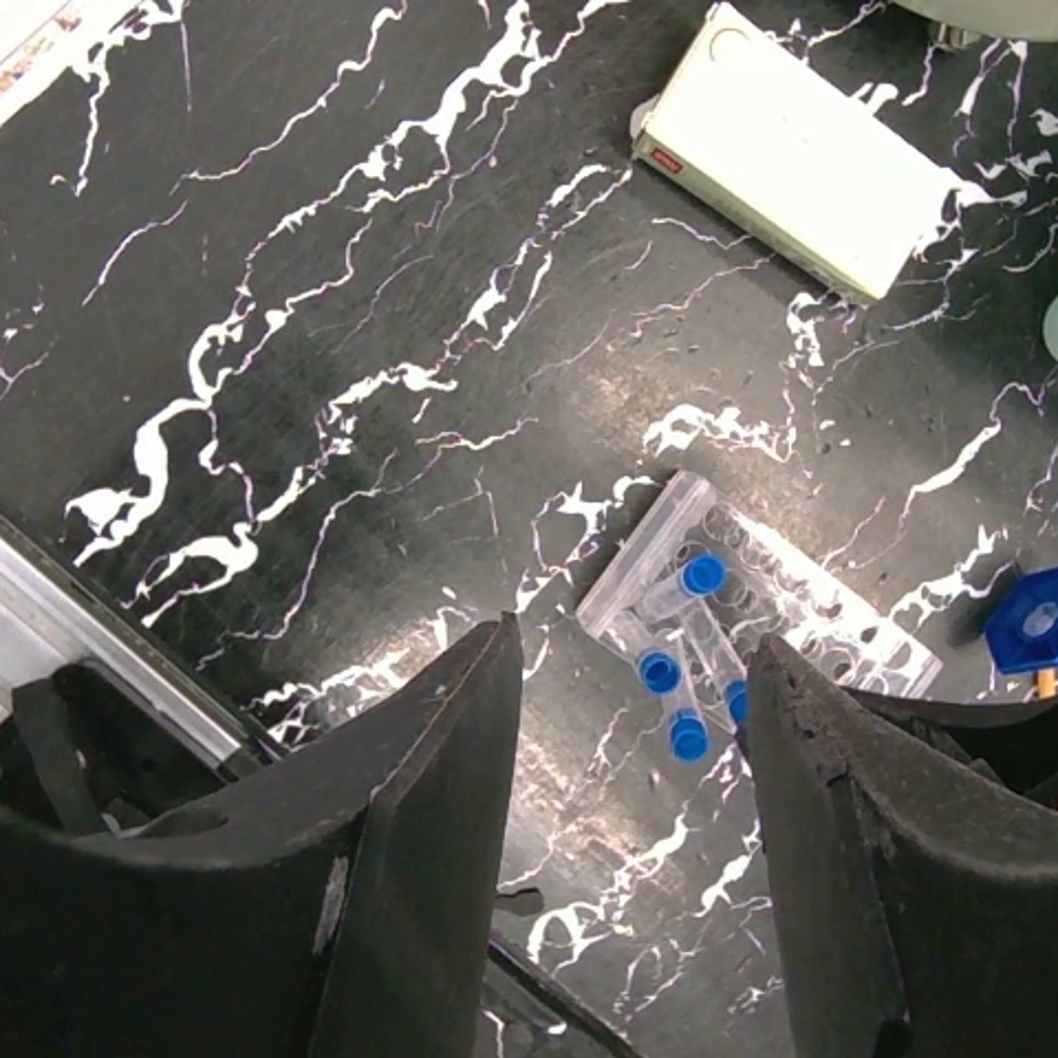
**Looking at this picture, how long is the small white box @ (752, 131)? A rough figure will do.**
roughly 11 centimetres

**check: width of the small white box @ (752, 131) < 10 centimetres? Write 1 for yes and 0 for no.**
1

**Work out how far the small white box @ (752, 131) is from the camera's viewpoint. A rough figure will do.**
roughly 35 centimetres

